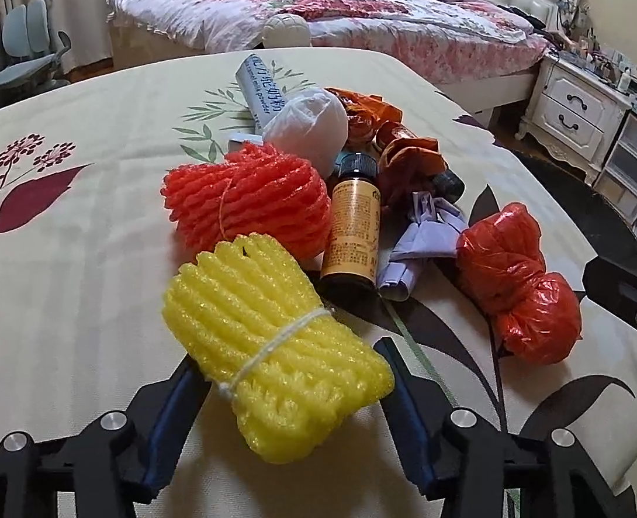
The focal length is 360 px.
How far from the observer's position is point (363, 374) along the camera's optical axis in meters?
0.089

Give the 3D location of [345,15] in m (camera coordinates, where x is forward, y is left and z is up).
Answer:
(0.711, -0.075, 0.578)

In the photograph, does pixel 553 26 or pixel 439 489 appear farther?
pixel 553 26

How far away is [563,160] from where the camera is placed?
5.170ft

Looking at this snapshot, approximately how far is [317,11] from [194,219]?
74.1 cm

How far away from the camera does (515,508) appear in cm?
9.8

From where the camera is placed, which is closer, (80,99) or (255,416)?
(255,416)

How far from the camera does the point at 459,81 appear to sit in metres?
1.087

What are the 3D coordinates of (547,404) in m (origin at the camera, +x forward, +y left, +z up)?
(0.132, -0.108, -0.066)

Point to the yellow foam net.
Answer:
[271,345]

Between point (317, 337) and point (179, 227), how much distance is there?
90 mm

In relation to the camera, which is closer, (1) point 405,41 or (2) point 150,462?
(2) point 150,462

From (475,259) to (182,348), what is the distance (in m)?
0.130

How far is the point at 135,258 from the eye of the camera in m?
0.162

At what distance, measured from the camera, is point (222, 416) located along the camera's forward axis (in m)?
0.118

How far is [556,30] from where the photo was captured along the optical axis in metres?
1.454

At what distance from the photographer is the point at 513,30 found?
1.232 meters

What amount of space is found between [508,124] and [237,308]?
87.71 inches
